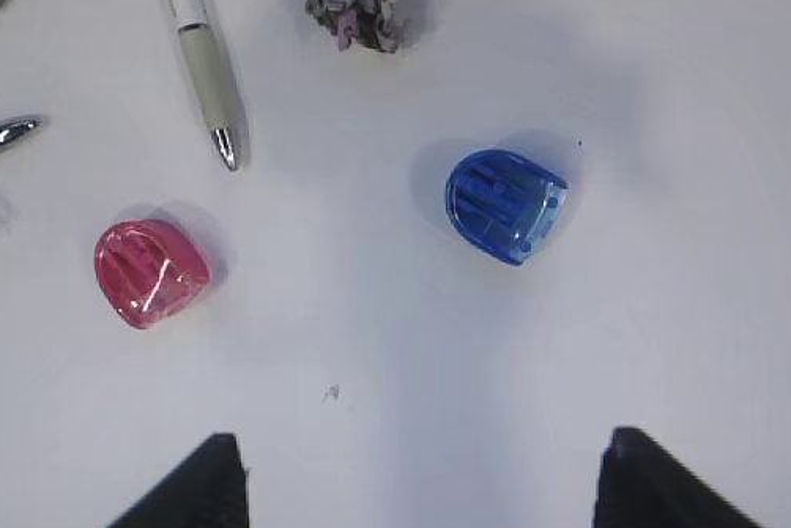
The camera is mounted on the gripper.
- Turn the photo upside down with a half-turn. Is the pink pencil sharpener at 153,271 then to the left or right of the blue pencil sharpener at 503,200?
- Right.
- If a person has spotted the blue pencil sharpener at 503,200, is looking leftward in the picture the right advice for finding the pink pencil sharpener at 153,271?
- Yes.
